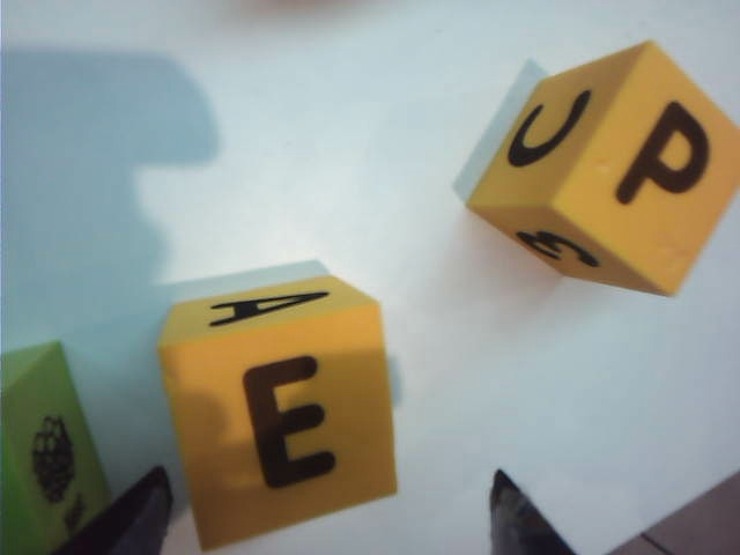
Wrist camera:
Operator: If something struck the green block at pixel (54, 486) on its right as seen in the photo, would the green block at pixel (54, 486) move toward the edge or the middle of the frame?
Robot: the edge
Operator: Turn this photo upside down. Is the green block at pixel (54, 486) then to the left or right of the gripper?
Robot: right
